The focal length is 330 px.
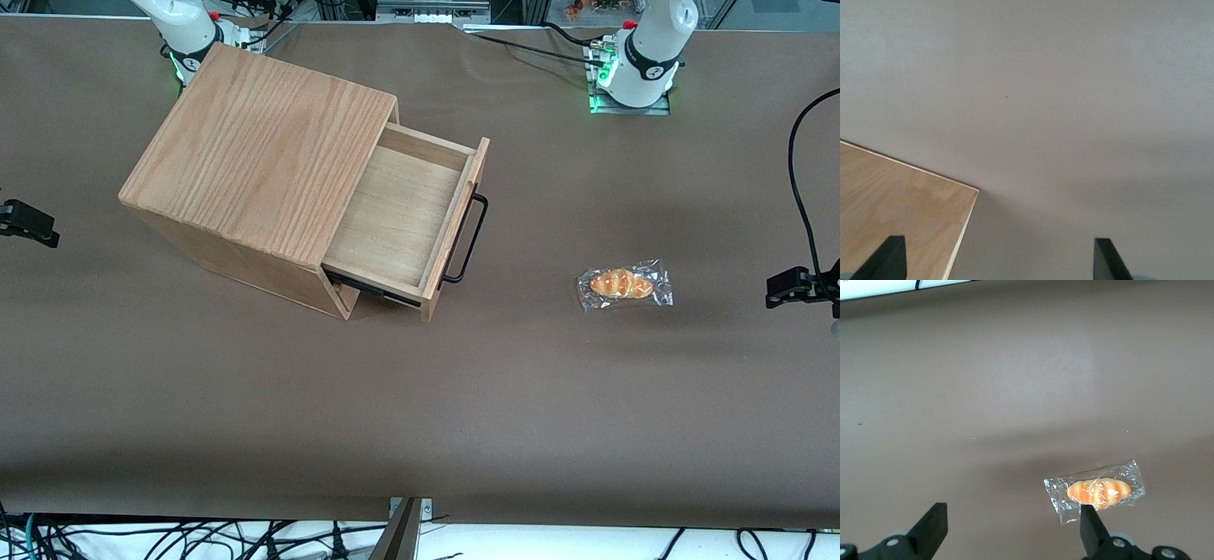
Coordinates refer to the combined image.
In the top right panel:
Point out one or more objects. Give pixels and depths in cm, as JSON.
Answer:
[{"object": "bare brown table", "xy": [1105, 69], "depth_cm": 53.9}]

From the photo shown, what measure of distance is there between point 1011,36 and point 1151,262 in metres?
0.48

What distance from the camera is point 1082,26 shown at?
524 mm

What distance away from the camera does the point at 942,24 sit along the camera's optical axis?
0.53 metres

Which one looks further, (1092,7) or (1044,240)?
(1044,240)

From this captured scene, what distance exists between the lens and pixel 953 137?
0.57 m

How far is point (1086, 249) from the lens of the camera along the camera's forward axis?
0.64 metres

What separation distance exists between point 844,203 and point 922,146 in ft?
0.63

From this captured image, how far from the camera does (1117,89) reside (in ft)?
1.79

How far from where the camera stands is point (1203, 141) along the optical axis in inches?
22.22

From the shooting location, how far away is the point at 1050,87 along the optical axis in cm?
54.9

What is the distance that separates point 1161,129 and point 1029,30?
278mm

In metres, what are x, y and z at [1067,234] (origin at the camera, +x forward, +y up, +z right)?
(0.610, -0.172, 0.073)

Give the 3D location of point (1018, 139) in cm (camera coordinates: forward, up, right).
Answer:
(57.2, 0.1, -1.4)

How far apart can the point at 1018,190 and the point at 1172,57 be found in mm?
344

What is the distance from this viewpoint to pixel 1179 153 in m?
0.57

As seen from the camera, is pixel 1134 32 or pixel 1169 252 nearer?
pixel 1134 32
